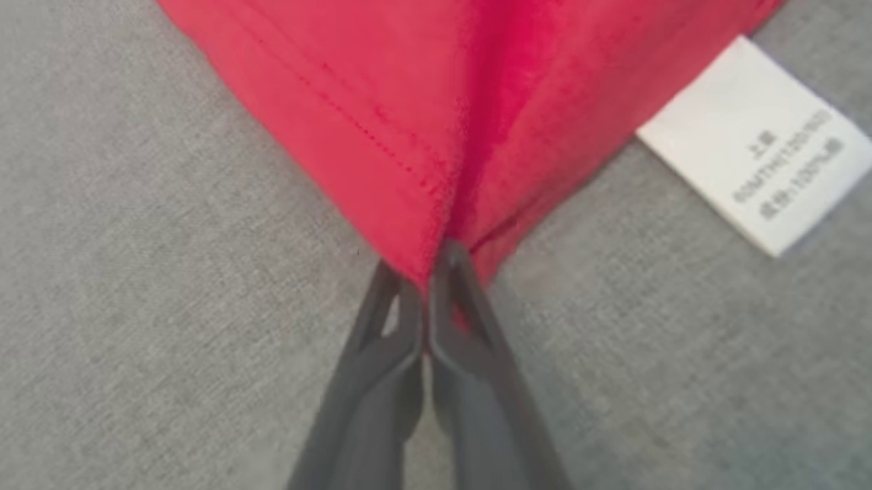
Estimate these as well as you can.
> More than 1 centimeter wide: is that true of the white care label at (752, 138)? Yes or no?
Yes
